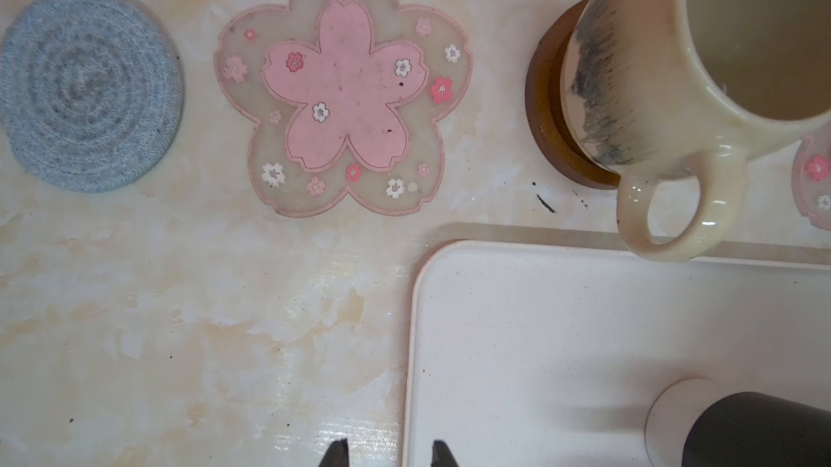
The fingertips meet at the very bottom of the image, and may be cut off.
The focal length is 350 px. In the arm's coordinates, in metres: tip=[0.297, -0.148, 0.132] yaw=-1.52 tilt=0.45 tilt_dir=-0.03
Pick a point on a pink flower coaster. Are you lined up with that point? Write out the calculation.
Pink flower coaster: pixel (346, 70)
Spot straight below the gripper: (378, 345)
Error right in the image ≈ -0.019 m
Error up in the image ≈ 0.158 m
Image right, in the arm's axes = (cos(yaw), sin(yaw)) = (cos(-1.52), sin(-1.52)) = (0.051, -0.999)
Image up, in the arm's axes = (-sin(yaw), cos(yaw)) = (0.999, 0.051)
Move = error right * image right + error up * image up = -0.019 * (0.051, -0.999) + 0.158 * (0.999, 0.051) = (0.157, 0.027) m
New position = tip + move = (0.297, -0.148) + (0.157, 0.027) = (0.454, -0.121) m
Distance to move = sqrt(0.157^2 + 0.027^2) = 0.159 m
Lined up (within 0.02 m)? 0.159 >= 0.02, so no
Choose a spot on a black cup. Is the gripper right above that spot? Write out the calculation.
Black cup: pixel (784, 464)
Spot straight below the gripper: (378, 345)
Error right in the image ≈ 0.176 m
Error up in the image ≈ -0.034 m
Image right, in the arm's axes = (cos(yaw), sin(yaw)) = (cos(-1.52), sin(-1.52)) = (0.051, -0.999)
Image up, in the arm's axes = (-sin(yaw), cos(yaw)) = (0.999, 0.051)
Move = error right * image right + error up * image up = 0.176 * (0.051, -0.999) + (-0.034) * (0.999, 0.051) = (-0.025, -0.178) m
New position = tip + move = (0.297, -0.148) + (-0.025, -0.178) = (0.272, -0.326) m
Distance to move = sqrt((-0.025)^2 + (-0.178)^2) = 0.180 m
Lined up (within 0.02 m)? 0.180 >= 0.02, so no
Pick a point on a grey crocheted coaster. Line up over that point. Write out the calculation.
Grey crocheted coaster: pixel (90, 85)
Spot straight below the gripper: (378, 345)
Error right in the image ≈ -0.167 m
Error up in the image ≈ 0.147 m
Image right, in the arm's axes = (cos(yaw), sin(yaw)) = (cos(-1.52), sin(-1.52)) = (0.051, -0.999)
Image up, in the arm's axes = (-sin(yaw), cos(yaw)) = (0.999, 0.051)
Move = error right * image right + error up * image up = -0.167 * (0.051, -0.999) + 0.147 * (0.999, 0.051) = (0.138, 0.174) m
New position = tip + move = (0.297, -0.148) + (0.138, 0.174) = (0.435, 0.026) m
Distance to move = sqrt(0.138^2 + 0.174^2) = 0.222 m
Lined up to begin with (within 0.02 m)? 0.222 >= 0.02, so no
